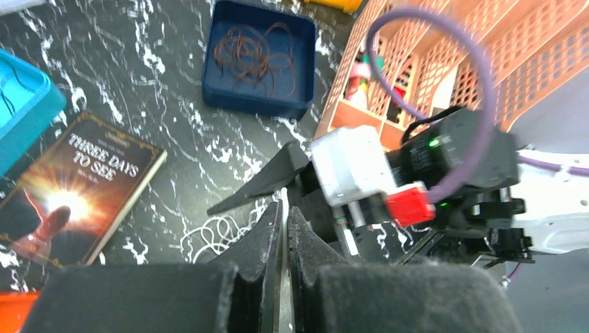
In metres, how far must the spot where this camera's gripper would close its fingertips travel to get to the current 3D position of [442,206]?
0.187

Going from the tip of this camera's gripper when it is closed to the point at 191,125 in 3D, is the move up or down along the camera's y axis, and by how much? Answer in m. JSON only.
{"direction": "up", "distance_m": 0.090}

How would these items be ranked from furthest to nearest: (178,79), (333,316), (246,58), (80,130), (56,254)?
(246,58) > (178,79) > (80,130) > (56,254) > (333,316)

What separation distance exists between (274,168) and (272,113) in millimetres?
304

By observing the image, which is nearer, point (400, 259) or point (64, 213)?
point (64, 213)

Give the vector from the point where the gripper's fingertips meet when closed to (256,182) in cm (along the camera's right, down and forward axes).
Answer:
(-2.5, -0.7, 10.5)

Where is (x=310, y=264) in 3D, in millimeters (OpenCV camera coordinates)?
(5, 23, 73)

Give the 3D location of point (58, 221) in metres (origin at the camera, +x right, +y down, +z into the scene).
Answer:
(-0.312, 0.071, 0.402)

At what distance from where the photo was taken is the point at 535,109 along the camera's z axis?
0.627 m

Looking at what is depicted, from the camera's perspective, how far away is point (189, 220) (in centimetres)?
45.6

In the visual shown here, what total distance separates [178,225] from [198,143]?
13.6cm

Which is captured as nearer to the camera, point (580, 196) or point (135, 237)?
point (580, 196)

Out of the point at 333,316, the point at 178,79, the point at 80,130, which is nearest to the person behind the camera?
the point at 333,316

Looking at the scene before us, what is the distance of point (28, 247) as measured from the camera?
0.386m

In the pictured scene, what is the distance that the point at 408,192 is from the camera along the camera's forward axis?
0.170 meters

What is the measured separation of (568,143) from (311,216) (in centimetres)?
68.3

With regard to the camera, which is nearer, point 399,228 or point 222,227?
point 222,227

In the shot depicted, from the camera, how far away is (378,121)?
490mm

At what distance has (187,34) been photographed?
0.544 meters

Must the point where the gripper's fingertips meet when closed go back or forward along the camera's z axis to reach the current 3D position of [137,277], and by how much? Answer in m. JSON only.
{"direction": "back", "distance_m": 0.117}

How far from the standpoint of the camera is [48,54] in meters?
0.472

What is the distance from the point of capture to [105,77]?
484 mm

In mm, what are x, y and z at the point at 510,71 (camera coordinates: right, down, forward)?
(368, -163, 492)

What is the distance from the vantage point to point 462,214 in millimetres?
268

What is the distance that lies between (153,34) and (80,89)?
0.511 feet

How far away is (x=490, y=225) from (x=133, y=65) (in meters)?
0.551

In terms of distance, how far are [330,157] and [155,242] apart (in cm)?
36.2
